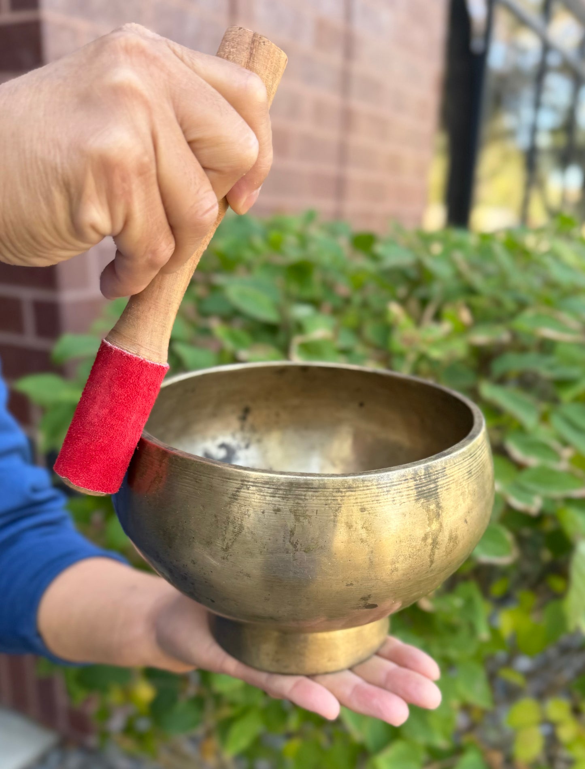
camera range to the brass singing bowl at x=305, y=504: 42.0 centimetres
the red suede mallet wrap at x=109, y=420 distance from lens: 44.2 centimetres
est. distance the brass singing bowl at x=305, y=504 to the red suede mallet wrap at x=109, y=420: 9.2 centimetres
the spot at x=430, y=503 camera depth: 43.5 centimetres
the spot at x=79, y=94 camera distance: 39.8 centimetres
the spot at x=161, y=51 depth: 40.2 centimetres
